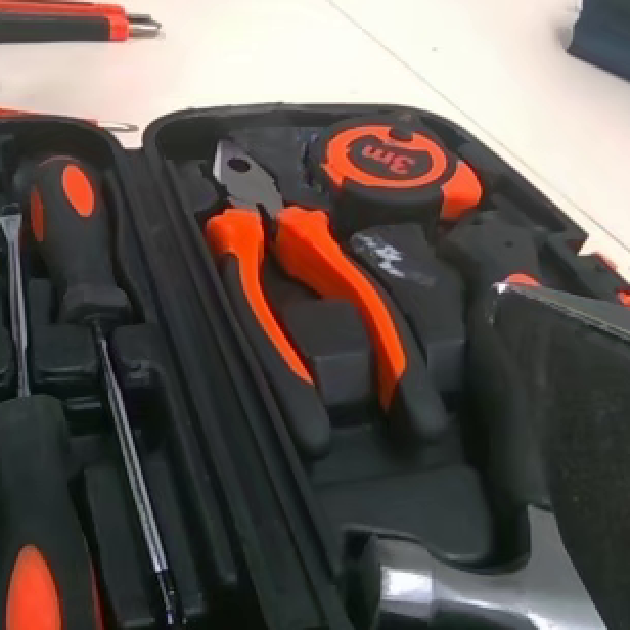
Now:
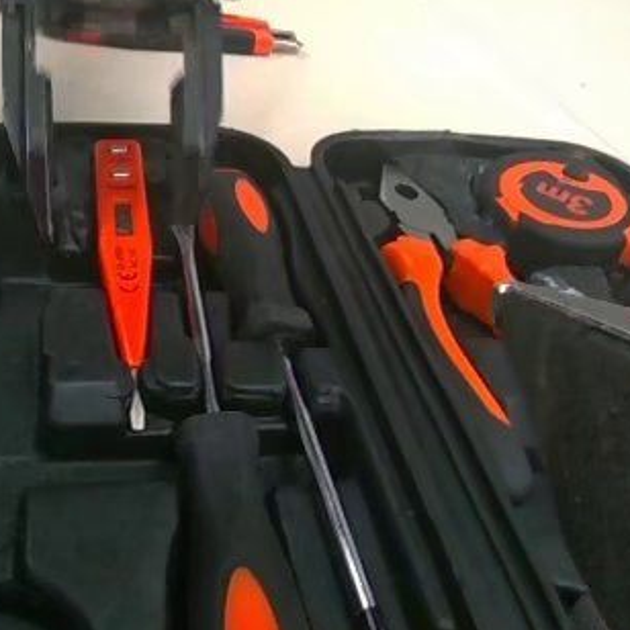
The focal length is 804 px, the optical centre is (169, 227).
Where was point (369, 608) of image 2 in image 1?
[160, 571]
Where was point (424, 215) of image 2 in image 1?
[254, 187]
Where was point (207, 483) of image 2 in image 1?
[6, 467]
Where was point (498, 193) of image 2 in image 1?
[324, 159]
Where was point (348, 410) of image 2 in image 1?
[158, 383]
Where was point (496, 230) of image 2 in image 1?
[323, 195]
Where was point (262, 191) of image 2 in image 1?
[94, 175]
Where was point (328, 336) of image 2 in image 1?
[144, 313]
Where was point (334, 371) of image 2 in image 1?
[147, 346]
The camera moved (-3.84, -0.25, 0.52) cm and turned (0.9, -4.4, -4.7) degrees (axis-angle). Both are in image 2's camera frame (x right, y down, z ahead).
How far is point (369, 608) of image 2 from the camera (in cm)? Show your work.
In image 1: (160, 571)
Lens distortion: small
Corrected for the turn = (160, 571) rotated by (-0.9, 4.4, 4.7) degrees = (193, 587)
Parallax in x = 193 - 369 = -176 px
Pixels from centre = 193 - 169 = 24 px
Depth = (focal length × move right - pixels from centre × move ahead) / parallax = (804 × (-3.84) - 24 × 0.52) / (-176) = (-3087.36 - 12.48) / (-176) = -3099.84 / (-176) = 17.6 cm
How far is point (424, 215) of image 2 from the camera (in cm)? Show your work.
In image 1: (254, 187)
Lens distortion: small
Corrected for the turn = (254, 187) rotated by (-0.9, 4.4, 4.7) degrees = (319, 209)
Parallax in x = 319 - 424 = -105 px
Pixels from centre = 319 - 169 = 150 px
Depth = (focal length × move right - pixels from centre × move ahead) / parallax = (804 × (-3.84) - 150 × 0.52) / (-105) = (-3087.36 - 78) / (-105) = -3165.36 / (-105) = 30.1 cm
